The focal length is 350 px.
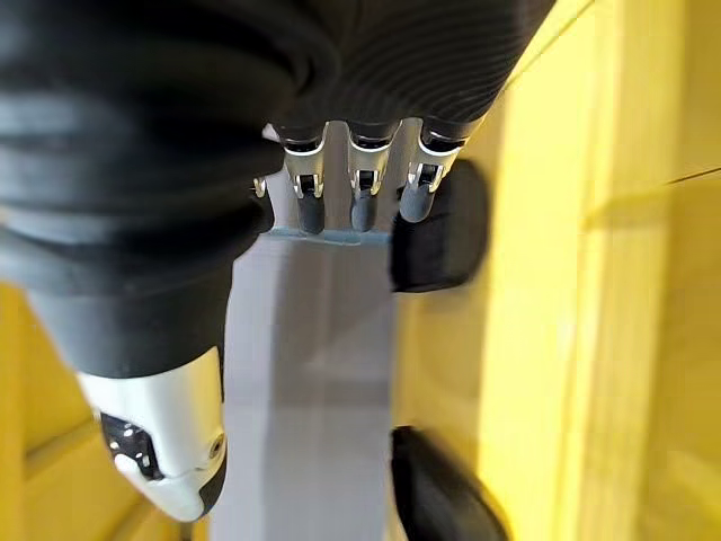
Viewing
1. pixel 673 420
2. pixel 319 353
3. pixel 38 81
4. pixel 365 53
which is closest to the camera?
pixel 38 81

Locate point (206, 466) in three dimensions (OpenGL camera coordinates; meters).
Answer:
(-0.033, -0.043, -0.086)

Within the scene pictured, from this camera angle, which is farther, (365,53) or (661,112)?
(661,112)

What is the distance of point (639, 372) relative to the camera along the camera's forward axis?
0.210 m

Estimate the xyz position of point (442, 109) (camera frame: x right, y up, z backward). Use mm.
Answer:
(25, 44, -89)

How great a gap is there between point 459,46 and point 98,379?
0.092 meters

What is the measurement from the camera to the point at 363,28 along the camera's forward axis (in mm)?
60

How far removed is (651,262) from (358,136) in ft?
0.610

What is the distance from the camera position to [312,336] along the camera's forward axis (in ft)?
2.404

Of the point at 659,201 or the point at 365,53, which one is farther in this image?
the point at 659,201

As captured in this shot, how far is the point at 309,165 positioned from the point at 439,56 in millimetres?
98

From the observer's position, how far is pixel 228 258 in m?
0.062

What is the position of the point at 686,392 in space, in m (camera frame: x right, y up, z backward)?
(0.182, -0.056, -0.188)

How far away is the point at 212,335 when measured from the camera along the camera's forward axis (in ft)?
0.233

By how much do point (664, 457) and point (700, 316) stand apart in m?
0.081

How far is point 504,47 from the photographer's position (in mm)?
70

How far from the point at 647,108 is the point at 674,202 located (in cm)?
5.9

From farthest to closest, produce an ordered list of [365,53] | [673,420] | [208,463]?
[673,420] > [208,463] > [365,53]

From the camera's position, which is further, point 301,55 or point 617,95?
point 617,95

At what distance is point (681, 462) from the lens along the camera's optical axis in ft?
0.617

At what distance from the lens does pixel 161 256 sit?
0.176ft

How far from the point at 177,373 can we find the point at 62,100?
48mm

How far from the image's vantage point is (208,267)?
6.0 cm
